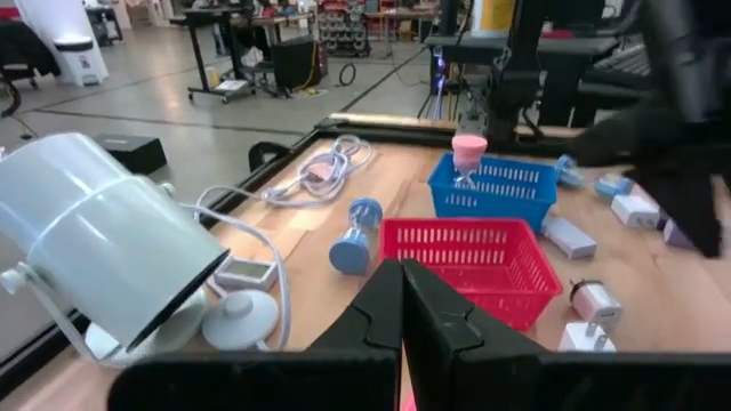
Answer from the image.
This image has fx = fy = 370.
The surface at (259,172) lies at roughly 61 cm from the camera.
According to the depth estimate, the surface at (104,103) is 413 cm from the camera.
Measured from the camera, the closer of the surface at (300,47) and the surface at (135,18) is the surface at (300,47).
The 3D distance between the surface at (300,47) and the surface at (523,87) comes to 385 cm.
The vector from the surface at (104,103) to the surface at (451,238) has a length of 499 cm.
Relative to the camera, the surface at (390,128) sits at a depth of 78 cm.
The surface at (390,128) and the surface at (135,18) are 611 cm apart.
